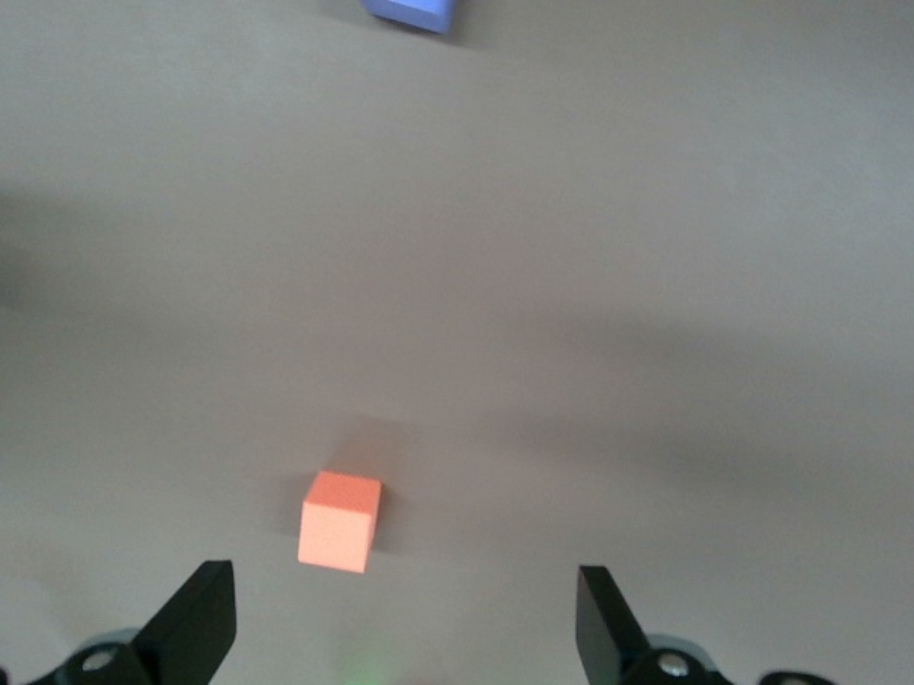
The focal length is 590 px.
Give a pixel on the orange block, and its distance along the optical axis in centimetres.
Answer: x=339, y=520, 51.2 centimeters
